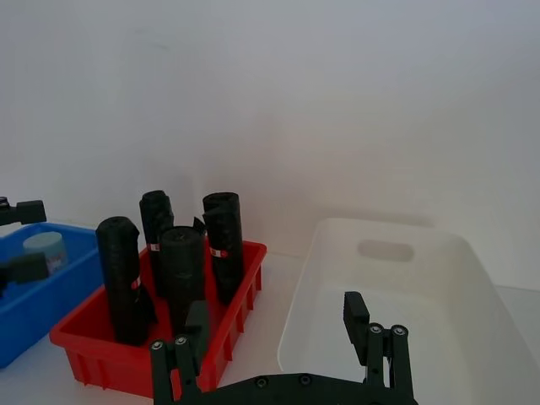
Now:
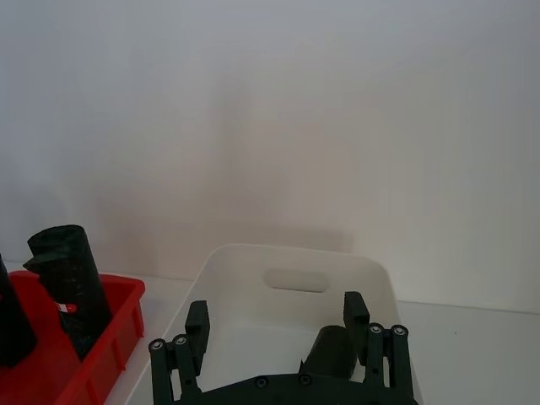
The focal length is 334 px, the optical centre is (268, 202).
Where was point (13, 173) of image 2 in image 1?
[158, 162]
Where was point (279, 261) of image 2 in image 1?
[374, 234]
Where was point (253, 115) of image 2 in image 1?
[357, 119]
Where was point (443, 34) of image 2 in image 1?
[520, 55]
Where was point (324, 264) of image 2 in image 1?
[412, 238]
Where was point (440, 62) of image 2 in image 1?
[516, 76]
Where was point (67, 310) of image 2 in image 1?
[220, 255]
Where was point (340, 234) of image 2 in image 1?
[422, 219]
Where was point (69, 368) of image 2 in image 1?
[209, 305]
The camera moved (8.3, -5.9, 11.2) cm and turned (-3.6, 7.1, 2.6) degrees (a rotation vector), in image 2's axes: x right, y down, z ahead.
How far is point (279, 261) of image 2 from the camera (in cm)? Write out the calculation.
In image 1: (374, 234)
Lens distortion: small
Without the rotation = (374, 234) rotated by (3.6, -7.1, -2.6) degrees = (330, 208)
Shift in y = 208 - 261 = -53 px
Pixels from centre = 208 - 202 = 6 px
Depth = (focal length * move down - pixels from centre * move ahead) / shift = (334 * (-5.9) - 6 * 11.2) / (-53) = (-1970.6 - 67.2) / (-53) = -2037.8 / (-53) = 38.4 cm
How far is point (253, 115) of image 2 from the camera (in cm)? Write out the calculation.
In image 1: (357, 119)
Lens distortion: small
Without the rotation = (357, 119) rotated by (3.6, -7.1, -2.6) degrees = (311, 96)
Shift in x = 311 - 253 = 58 px
Pixels from centre = 311 - 268 = 43 px
Depth = (focal length * move right - pixels from centre * move ahead) / shift = (334 * 8.3 - 43 * 11.2) / 58 = (2772.2 - 481.6) / 58 = 2290.6 / 58 = 39.5 cm
